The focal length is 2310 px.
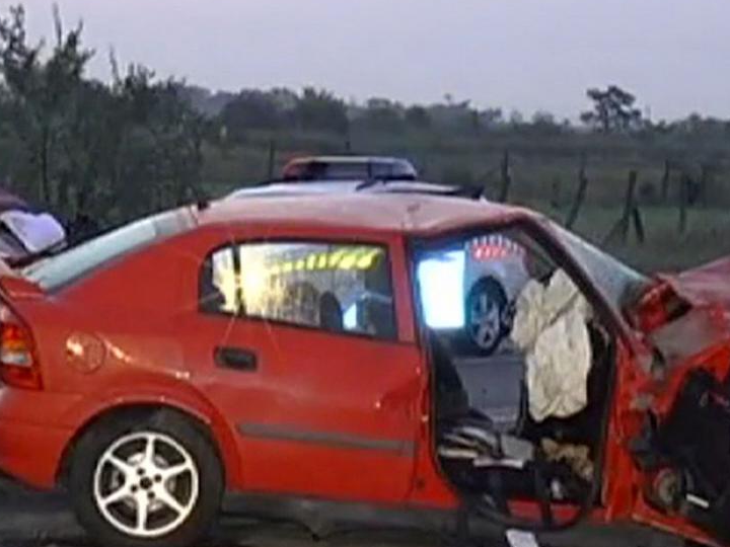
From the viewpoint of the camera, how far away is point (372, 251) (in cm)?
895

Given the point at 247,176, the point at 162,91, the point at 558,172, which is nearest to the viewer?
the point at 162,91

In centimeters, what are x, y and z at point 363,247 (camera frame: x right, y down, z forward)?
(-1, -10, 897)

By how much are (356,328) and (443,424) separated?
0.50m

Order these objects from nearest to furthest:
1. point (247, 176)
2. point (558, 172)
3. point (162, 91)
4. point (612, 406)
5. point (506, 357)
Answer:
1. point (612, 406)
2. point (506, 357)
3. point (162, 91)
4. point (247, 176)
5. point (558, 172)

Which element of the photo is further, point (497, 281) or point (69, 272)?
point (497, 281)

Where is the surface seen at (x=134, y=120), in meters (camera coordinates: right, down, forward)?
(-2.47, -1.65, 24.73)

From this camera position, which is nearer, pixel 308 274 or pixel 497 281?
pixel 308 274

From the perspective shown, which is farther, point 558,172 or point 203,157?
point 558,172

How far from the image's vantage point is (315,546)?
9.25m

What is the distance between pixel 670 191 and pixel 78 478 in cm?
3871

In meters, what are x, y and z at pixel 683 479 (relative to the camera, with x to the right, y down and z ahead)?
(1.18, 0.77, 8.67)

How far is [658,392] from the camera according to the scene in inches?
342

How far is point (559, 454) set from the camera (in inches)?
349

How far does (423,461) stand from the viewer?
347 inches

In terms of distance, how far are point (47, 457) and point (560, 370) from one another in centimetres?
201

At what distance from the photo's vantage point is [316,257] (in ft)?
29.6

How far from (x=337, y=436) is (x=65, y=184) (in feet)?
50.5

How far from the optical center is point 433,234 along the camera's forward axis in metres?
9.03

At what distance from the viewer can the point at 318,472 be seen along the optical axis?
348 inches

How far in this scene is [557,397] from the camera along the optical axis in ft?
29.1

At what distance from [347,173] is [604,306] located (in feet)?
37.9

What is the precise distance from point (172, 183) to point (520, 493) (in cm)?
1585
